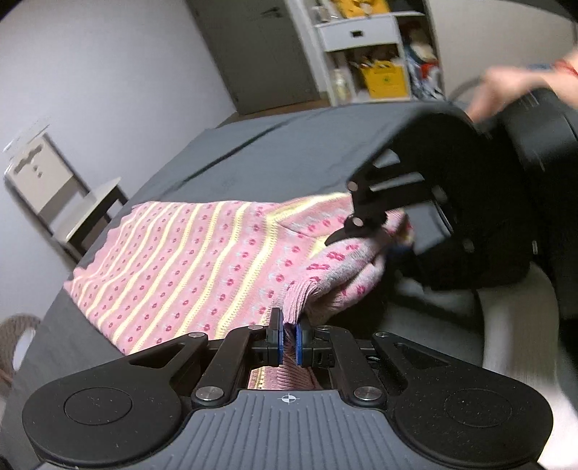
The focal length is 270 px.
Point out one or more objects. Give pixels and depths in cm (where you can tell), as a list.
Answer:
- dark bed (275, 159): 55.8 cm
- sweater (202, 260)

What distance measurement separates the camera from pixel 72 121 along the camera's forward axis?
1.047 m

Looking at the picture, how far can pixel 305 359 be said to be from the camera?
96 millimetres

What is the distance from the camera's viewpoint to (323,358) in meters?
0.094

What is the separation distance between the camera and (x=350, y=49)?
1.592 m

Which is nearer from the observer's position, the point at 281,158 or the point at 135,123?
the point at 281,158

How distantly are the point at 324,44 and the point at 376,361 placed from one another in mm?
2069

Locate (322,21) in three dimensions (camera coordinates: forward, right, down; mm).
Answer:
(1407, 248, -1601)

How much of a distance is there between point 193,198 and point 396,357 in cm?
55.4

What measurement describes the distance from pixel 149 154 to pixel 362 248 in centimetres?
184.3

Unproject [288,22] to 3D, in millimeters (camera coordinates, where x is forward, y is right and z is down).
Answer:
(1801, 11, -2007)

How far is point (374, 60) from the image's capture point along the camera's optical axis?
159.6 cm

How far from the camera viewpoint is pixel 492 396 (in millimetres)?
46

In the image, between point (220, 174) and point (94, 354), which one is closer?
point (94, 354)

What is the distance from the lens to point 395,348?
0.259ft

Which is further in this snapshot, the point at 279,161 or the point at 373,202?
the point at 279,161

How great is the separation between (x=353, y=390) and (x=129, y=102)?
195.5 centimetres

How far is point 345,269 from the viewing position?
0.590ft
